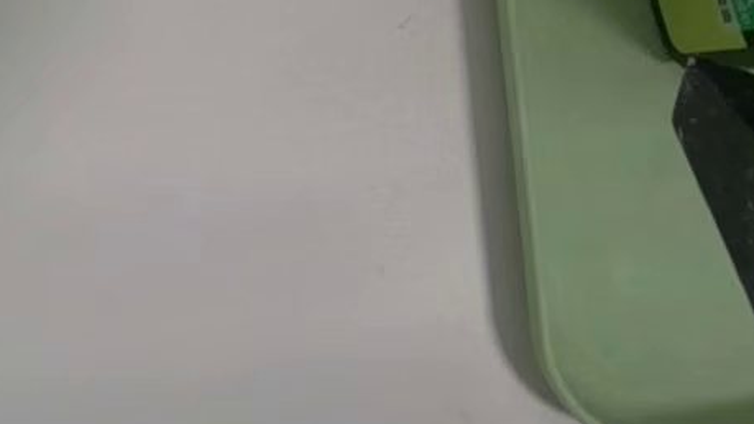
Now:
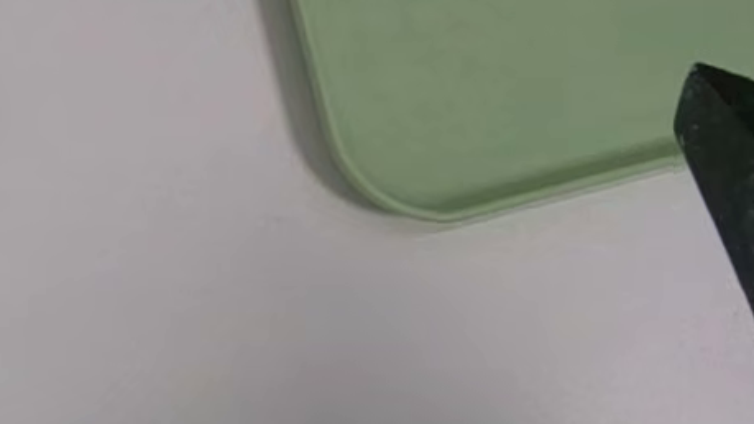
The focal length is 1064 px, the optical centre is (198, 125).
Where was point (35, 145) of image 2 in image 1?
[209, 302]
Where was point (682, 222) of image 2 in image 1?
out of view
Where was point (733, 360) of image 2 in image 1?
out of view
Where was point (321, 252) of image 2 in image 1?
out of view
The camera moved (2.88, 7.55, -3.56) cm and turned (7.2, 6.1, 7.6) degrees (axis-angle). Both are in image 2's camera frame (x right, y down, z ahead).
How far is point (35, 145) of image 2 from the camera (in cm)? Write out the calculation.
Same point in image 1: (209, 302)
Lens distortion: small
Without the rotation = (209, 302) rotated by (-7.2, -6.1, -7.6) degrees = (127, 448)
Parallax in y = 448 - 145 = 303 px
Pixels from centre = 448 - 125 = 323 px
Depth = (focal length * move down - pixels from centre * move ahead) / parallax = (1064 * 7.55 - 323 * (-3.56)) / 303 = (8033.2 - (-1149.88)) / 303 = 9183.08 / 303 = 30.3 cm
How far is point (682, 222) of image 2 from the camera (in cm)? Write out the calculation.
Same point in image 1: out of view, so can't triangulate
Depth ≈ 33.2 cm
